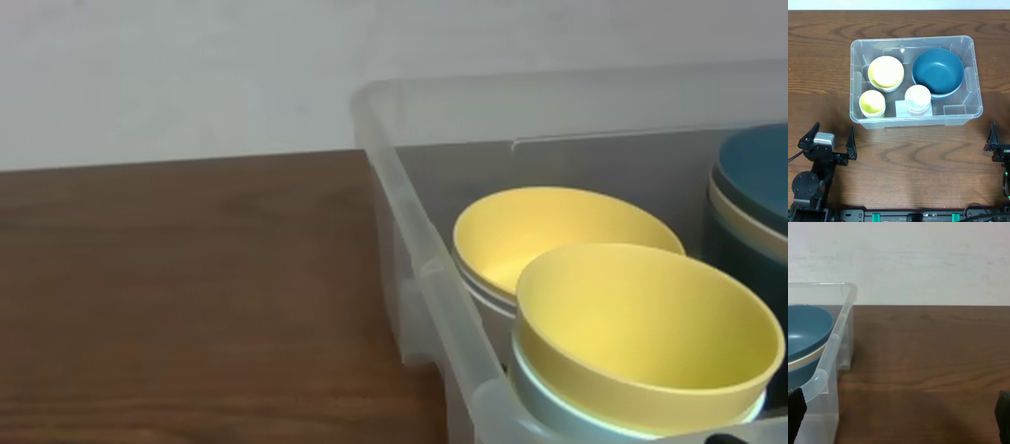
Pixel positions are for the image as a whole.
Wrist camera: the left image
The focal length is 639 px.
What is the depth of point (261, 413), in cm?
33.3
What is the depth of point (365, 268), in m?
0.451
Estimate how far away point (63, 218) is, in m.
0.515
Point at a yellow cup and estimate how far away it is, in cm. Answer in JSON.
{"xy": [648, 342], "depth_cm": 22.0}
